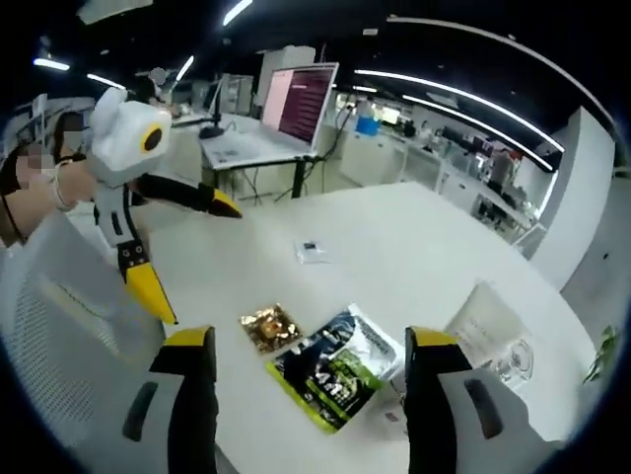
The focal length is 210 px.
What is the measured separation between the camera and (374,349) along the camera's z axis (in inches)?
9.77

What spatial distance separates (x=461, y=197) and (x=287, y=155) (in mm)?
2126

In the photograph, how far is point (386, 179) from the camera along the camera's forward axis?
2.345m

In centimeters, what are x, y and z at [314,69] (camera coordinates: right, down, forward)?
(0.5, -44.4, 41.8)

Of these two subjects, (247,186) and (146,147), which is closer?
(146,147)

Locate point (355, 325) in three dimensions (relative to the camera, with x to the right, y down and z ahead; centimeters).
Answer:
(6.3, 12.5, 27.9)

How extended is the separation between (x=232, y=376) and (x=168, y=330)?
0.359 ft

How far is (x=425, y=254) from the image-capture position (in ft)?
1.534

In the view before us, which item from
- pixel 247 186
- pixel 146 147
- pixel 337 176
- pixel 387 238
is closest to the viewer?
pixel 146 147

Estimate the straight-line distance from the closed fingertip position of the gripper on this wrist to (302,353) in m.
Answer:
0.139

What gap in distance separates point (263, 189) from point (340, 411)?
2.135 meters

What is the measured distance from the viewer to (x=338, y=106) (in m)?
4.504

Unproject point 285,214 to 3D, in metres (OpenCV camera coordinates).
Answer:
(-0.064, -0.058, 0.499)

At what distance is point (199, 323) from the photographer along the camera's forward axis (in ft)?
0.775

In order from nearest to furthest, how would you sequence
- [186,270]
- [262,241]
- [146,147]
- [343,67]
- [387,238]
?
[146,147] → [186,270] → [262,241] → [387,238] → [343,67]

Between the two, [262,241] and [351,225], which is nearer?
[262,241]

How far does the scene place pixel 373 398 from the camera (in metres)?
0.189

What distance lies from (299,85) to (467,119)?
5.239 metres

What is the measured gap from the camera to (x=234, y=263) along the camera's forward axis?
0.341m

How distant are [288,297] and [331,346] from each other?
9.9cm

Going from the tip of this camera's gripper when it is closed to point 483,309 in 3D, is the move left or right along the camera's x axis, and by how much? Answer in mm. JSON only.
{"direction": "right", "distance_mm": 108}

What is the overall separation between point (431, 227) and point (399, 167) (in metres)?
1.829

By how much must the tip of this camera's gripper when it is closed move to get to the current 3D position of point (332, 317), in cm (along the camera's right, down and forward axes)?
(1.9, 5.9, 16.1)

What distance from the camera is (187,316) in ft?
0.786

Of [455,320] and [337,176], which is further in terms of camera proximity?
[337,176]

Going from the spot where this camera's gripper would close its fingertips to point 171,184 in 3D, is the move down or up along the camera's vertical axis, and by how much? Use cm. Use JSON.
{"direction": "up", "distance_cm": 11.4}

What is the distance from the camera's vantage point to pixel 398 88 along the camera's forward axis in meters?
4.007
